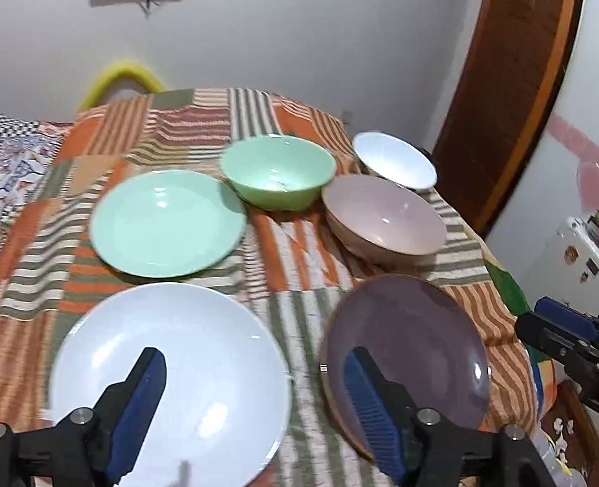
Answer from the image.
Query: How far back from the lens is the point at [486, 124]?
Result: 178.5 cm.
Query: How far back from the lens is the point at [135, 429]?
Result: 7.0 cm.
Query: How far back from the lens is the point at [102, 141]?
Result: 56.4 cm.
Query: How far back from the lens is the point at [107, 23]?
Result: 95.1 cm.
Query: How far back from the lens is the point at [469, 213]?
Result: 203.0 cm.
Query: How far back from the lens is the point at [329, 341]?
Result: 25.5 cm.
